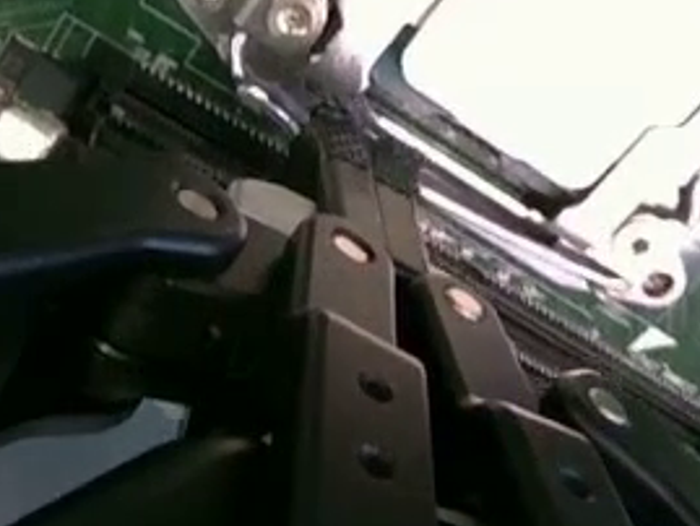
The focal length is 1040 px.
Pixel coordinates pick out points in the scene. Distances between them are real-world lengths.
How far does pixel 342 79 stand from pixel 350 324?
2.48 inches

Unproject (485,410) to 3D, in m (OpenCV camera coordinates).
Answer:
(0.013, 0.014, 0.102)

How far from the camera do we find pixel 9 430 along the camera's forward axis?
0.10 metres

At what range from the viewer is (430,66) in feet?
0.50

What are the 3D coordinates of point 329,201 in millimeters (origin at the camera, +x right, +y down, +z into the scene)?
(-3, -8, 132)

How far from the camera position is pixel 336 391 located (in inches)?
3.50

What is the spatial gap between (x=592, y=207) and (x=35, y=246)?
104mm

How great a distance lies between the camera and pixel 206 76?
0.16m

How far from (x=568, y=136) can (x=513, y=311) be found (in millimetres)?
35

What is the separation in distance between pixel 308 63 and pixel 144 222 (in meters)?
0.06

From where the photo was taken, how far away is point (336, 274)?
0.364 feet

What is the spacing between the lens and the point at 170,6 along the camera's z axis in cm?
15.4

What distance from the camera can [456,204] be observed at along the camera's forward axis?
173mm

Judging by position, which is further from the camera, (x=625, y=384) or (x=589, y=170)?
(x=625, y=384)

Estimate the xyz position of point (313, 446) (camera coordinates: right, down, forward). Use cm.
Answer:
(-0.3, 1.4, 8.1)

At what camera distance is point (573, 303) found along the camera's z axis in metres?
0.19

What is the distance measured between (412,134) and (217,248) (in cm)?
6.2

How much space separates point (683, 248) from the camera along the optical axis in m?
0.18

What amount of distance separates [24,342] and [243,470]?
0.03 metres
